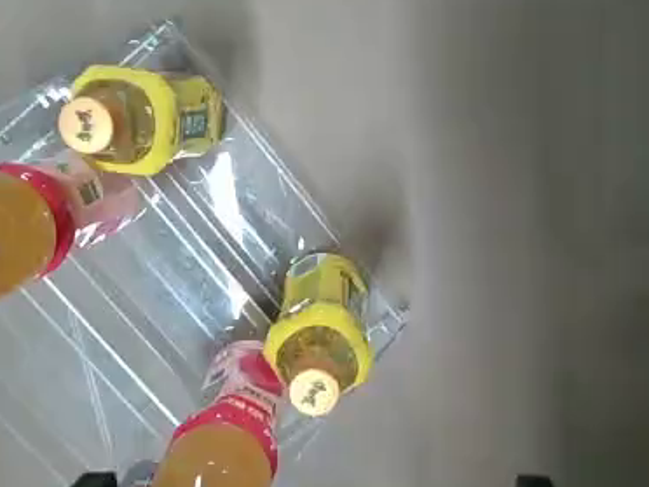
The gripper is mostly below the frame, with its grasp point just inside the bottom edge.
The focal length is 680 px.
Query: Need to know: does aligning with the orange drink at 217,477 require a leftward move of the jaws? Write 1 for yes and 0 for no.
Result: 1
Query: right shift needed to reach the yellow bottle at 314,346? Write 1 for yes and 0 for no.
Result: 0
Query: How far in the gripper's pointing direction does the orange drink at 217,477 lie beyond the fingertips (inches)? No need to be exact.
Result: Around 8 in to go.
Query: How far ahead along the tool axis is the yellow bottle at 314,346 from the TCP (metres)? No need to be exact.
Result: Close to 0.25 m.
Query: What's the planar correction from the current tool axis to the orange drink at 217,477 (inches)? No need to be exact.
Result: It's 3 in to the left and 3 in down.
